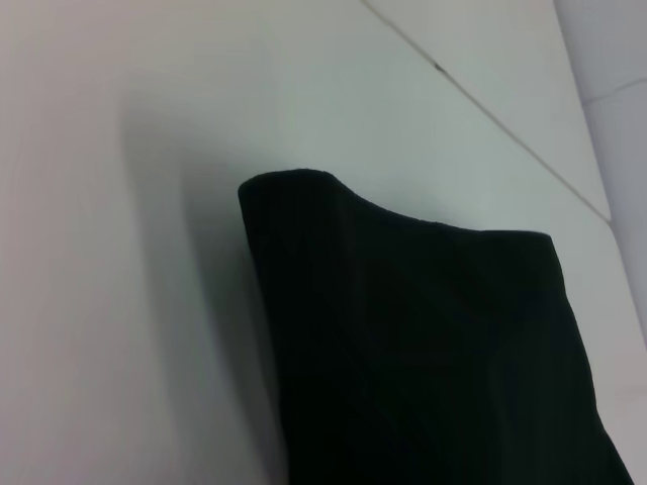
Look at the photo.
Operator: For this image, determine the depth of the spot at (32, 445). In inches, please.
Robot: 5.4 inches
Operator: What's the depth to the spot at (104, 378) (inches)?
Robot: 6.1 inches
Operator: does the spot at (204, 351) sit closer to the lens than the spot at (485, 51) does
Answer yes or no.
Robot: Yes
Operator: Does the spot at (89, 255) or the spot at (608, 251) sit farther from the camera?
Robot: The spot at (608, 251)
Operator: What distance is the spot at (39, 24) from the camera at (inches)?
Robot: 6.7 inches
